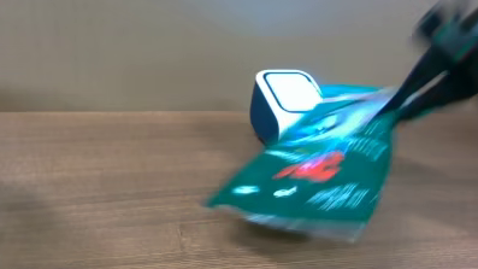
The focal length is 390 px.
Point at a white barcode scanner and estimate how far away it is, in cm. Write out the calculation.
Position in the image: (285, 89)
Edge pixels: (250, 120), (306, 73)
Apparent span = √((306 − 250)² + (120 − 73)²) = 73 px
True span ≈ 9.9 cm
Distance from the camera = focal length × true span ÷ apparent span = 390 × 9.9 ÷ 73 = 52.9 cm
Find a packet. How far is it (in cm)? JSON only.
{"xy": [305, 189], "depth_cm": 32.5}
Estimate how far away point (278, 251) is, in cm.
36.0
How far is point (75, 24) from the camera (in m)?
0.529
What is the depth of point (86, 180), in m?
0.435
